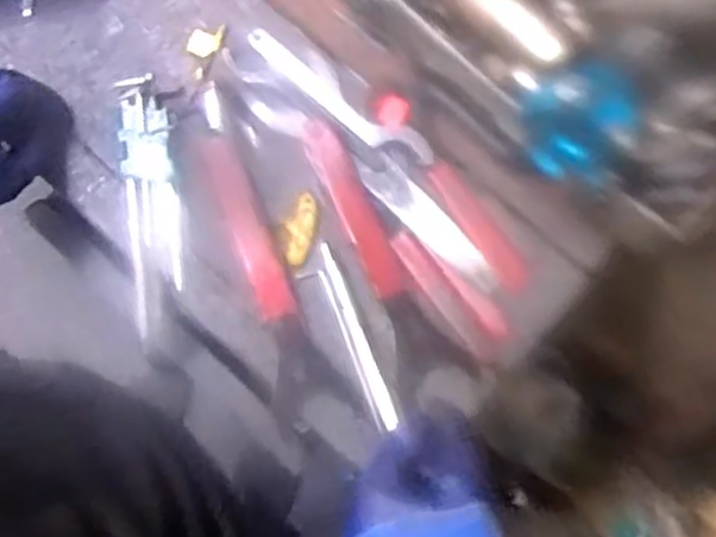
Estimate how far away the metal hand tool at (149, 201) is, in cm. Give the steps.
Edge pixels: (140, 76), (169, 364)
True span parallel to the image plane ~ 23.7 cm
Apparent span = sqrt((169 - 140)**2 + (364 - 76)**2) = 289 px
Focal length ~ 850 px
Distance from the camera = focal length * true span / apparent span = 850 * 23.7 / 289 = 69.7 cm
